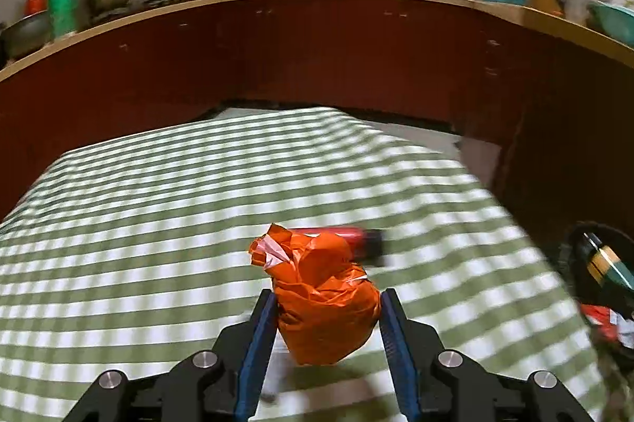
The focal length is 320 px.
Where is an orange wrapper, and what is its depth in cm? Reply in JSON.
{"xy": [327, 298], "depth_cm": 11.7}
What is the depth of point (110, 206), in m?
0.297
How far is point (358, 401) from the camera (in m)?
0.158
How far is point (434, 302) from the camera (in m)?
0.207
